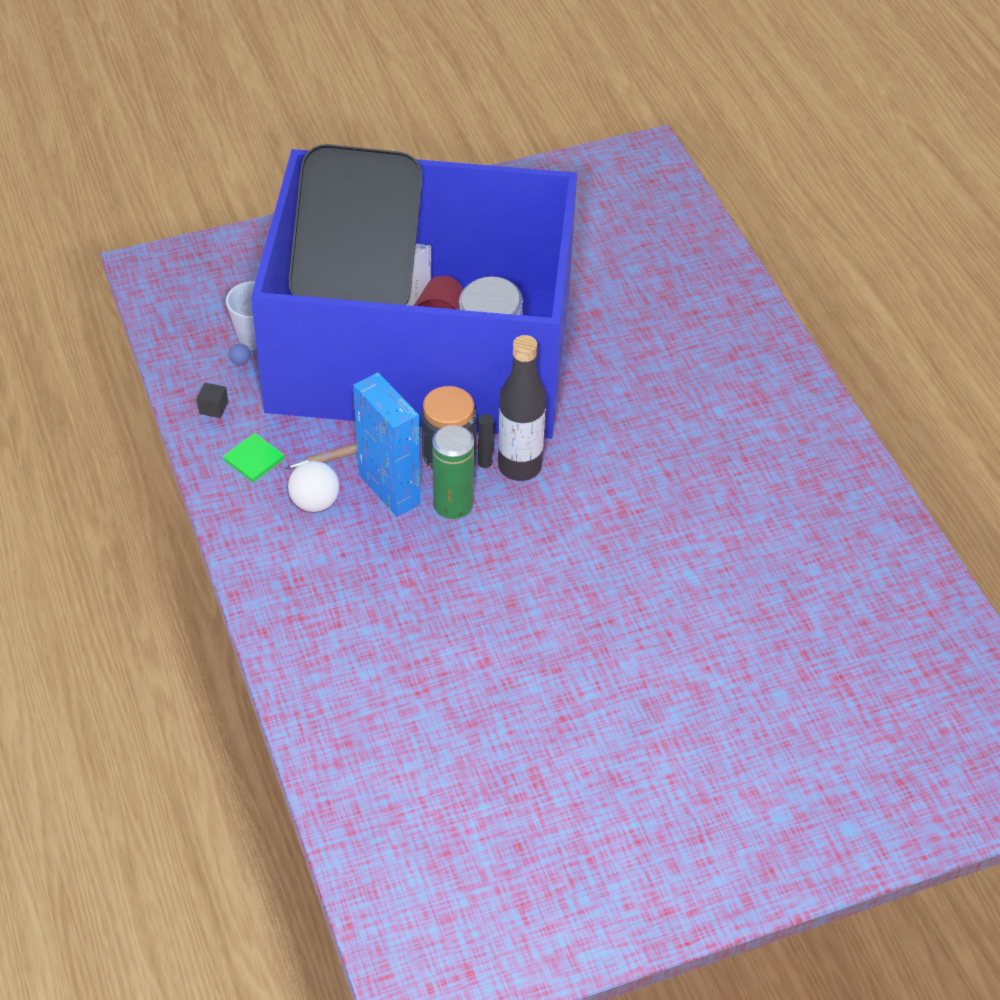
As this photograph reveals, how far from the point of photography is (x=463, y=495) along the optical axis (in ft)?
7.892

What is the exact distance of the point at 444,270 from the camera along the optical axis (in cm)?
271.3

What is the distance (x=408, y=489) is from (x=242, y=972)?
793mm

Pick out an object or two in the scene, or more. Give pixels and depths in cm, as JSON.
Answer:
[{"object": "bottle", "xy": [522, 415], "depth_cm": 238.8}, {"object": "cylinder", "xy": [485, 441], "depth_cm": 245.9}]

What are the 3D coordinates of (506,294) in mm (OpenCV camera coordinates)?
(9, -276, 2486)

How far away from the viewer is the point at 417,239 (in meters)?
2.672

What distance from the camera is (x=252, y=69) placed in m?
4.048

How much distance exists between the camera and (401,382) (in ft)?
8.143

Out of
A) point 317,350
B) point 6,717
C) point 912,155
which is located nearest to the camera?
point 317,350

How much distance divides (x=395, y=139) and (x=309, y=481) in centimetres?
167.7

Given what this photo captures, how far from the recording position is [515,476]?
248.1 centimetres

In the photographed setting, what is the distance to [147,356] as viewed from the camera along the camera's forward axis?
2.623 m

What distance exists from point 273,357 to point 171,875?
84.1cm

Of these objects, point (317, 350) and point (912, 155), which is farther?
point (912, 155)

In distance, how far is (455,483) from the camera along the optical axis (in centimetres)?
238.1

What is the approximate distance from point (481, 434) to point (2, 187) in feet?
5.739

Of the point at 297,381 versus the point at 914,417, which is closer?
the point at 297,381

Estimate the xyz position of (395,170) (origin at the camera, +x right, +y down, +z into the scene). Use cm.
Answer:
(-14.0, -44.1, 247.6)
